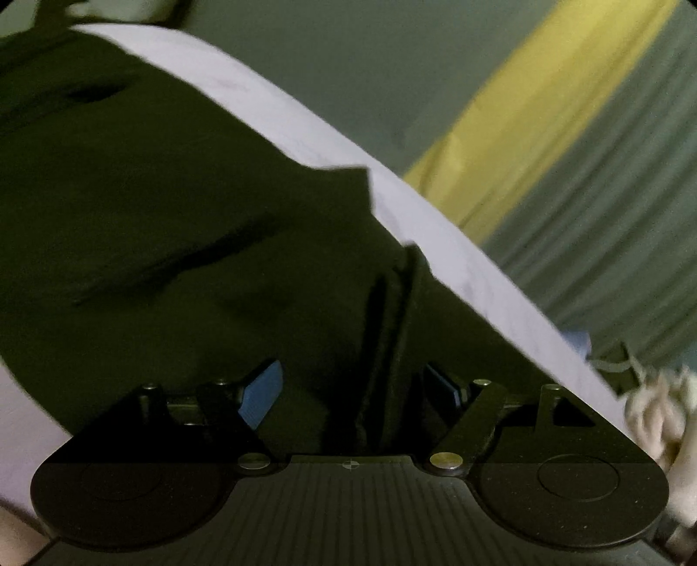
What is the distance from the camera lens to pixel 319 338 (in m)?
0.152

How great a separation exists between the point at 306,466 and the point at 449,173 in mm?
1001

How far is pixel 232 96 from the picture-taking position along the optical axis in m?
0.359

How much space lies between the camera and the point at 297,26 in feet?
2.928

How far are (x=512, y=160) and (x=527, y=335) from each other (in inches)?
28.51

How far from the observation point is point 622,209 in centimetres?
84.8

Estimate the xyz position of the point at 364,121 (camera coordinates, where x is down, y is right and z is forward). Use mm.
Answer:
(-563, 41, 973)

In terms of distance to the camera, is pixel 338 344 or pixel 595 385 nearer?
pixel 338 344

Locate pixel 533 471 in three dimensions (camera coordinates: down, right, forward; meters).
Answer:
(0.038, 0.038, 0.051)

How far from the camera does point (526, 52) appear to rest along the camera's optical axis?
2.207 feet

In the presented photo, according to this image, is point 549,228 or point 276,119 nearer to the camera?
point 276,119

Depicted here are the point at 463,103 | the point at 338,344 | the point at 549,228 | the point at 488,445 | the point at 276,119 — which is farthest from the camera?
the point at 549,228

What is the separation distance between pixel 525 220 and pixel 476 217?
20.0 cm

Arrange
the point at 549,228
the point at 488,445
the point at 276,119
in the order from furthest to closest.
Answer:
the point at 549,228 > the point at 276,119 > the point at 488,445

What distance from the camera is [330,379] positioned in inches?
5.75

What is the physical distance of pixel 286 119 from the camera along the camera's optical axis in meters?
0.402

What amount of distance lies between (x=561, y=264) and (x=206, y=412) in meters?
1.310

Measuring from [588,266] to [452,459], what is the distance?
134.0 centimetres

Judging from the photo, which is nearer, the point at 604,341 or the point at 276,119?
the point at 276,119

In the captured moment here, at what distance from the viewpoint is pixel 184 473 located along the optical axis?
0.171ft

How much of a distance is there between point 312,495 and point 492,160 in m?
1.029

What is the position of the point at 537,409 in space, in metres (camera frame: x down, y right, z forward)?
(0.035, 0.055, 0.079)

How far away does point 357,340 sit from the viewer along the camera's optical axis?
0.511ft
